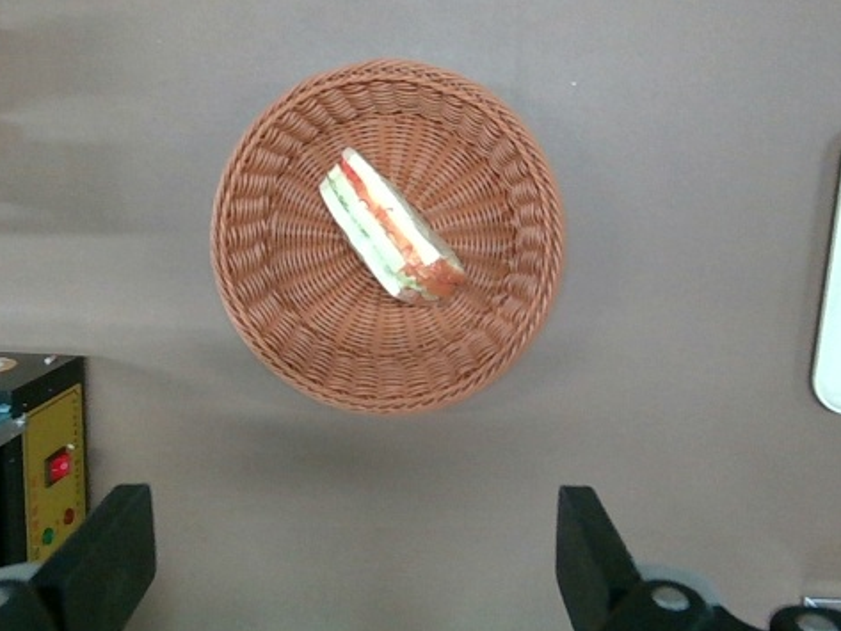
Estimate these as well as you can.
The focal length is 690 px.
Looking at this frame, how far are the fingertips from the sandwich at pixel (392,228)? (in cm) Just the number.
36.8
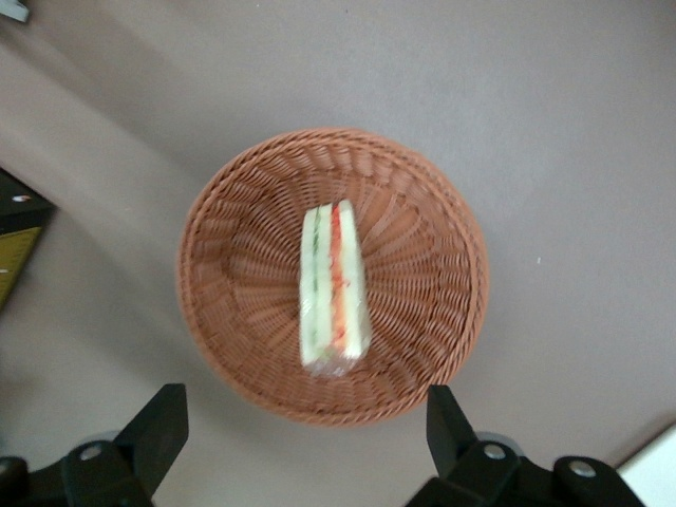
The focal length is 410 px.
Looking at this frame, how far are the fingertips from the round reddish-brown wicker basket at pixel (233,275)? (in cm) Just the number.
28.8
